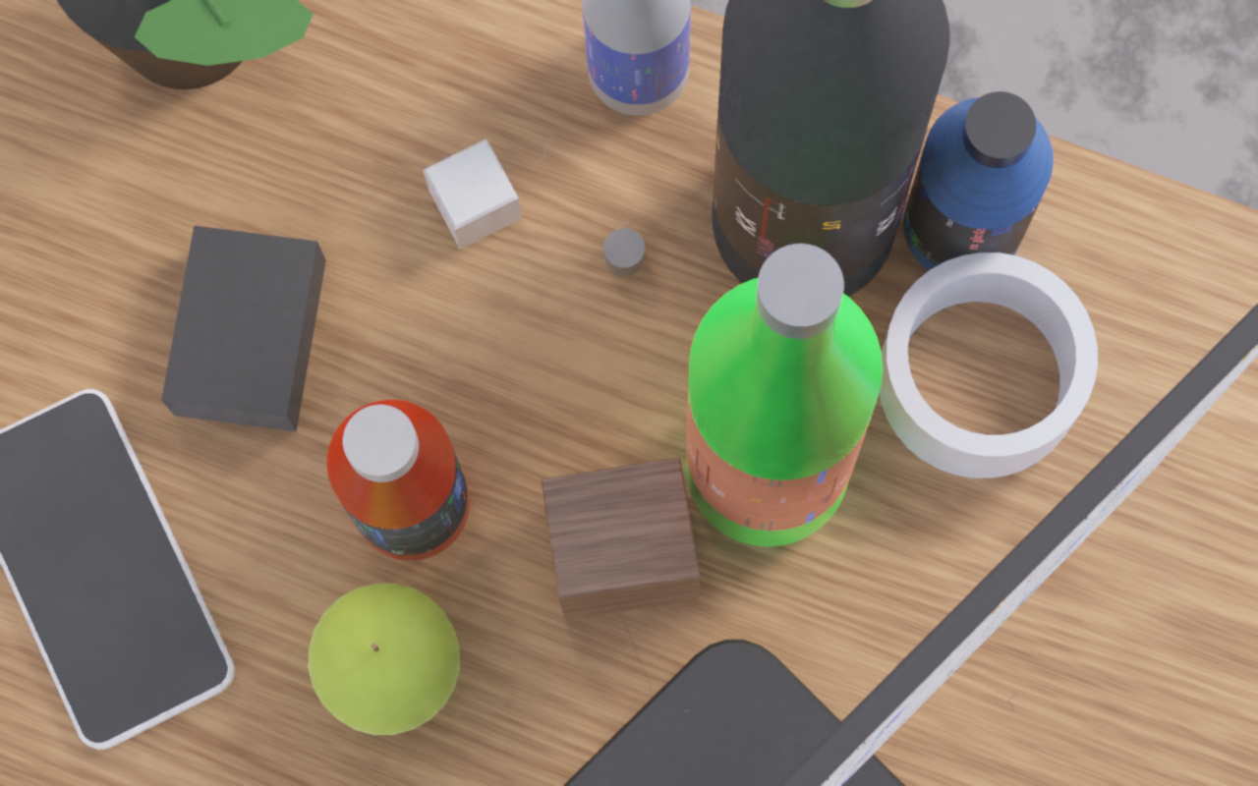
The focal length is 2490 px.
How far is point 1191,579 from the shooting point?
1143mm

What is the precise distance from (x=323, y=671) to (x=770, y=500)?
0.211 m

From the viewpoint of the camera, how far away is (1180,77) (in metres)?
2.126

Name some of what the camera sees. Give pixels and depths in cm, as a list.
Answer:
- cap [624,252]: 116.9 cm

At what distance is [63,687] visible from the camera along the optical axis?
1.131m

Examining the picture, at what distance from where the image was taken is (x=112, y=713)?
44.39 inches

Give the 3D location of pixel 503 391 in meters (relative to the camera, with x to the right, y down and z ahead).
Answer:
(-0.059, -0.001, 1.169)

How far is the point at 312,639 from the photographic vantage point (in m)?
1.104

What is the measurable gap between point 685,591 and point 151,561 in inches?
9.71

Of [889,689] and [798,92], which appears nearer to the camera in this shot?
[889,689]

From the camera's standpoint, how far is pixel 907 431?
3.735ft

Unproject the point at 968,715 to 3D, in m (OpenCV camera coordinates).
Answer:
(0.154, 0.147, 1.130)

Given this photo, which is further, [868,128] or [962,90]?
[962,90]

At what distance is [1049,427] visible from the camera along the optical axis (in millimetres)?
1112

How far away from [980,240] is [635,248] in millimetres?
164

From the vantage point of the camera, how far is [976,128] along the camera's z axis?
1.050 meters

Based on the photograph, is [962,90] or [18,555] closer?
[18,555]

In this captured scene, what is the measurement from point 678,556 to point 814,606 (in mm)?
91
